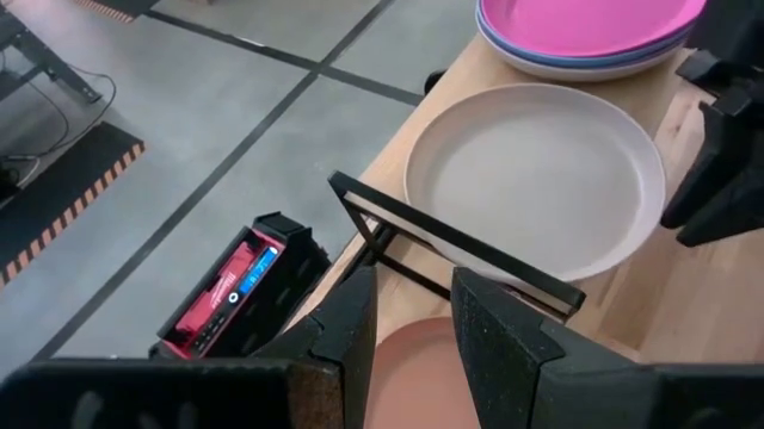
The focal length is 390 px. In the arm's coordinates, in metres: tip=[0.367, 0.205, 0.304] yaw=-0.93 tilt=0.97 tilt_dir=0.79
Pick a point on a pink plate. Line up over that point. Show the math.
Pink plate: at (553, 28)
Spot straight below the gripper: (460, 394)
Offset right in the image ≈ 0.125 m
Offset up in the image ≈ 0.308 m
Image right, in the arm's axes = (cos(yaw), sin(yaw)) = (cos(-0.93), sin(-0.93)) = (0.598, -0.802)
Image up, in the arm's axes = (-sin(yaw), cos(yaw)) = (0.802, 0.598)
Move = offset right × image right + offset up × image up = 0.125 × (0.598, -0.802) + 0.308 × (0.802, 0.598) = (0.322, 0.084) m
New position = tip + move = (0.367, 0.205) + (0.322, 0.084) = (0.689, 0.289) m
Length of the move = √(0.322² + 0.084²) = 0.333 m
Lined up to begin with (within 0.02 m)? 0.333 ≥ 0.02, so no
